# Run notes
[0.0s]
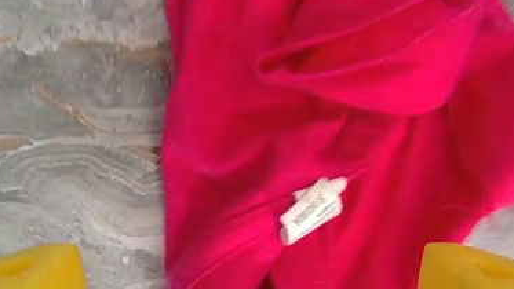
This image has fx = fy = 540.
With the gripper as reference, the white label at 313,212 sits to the right.
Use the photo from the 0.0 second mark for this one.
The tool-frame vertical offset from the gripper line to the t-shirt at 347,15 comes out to 0.004 meters up.
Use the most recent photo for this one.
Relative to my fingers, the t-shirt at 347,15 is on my right.
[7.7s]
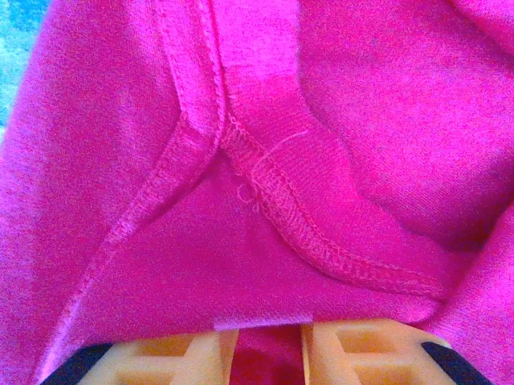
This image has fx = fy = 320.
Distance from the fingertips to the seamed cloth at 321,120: 0.058 meters.
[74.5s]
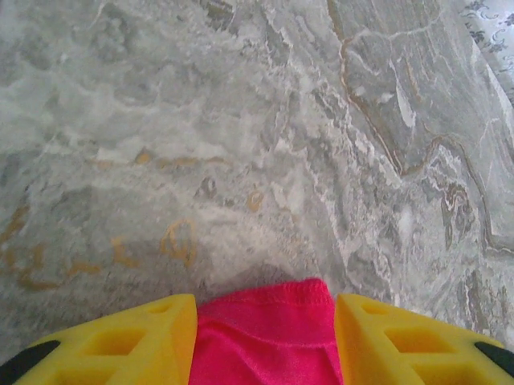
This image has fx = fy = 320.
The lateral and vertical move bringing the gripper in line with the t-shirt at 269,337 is 0.002 meters right and 0.028 meters down.
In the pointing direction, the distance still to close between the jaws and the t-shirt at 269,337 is 0.014 meters.
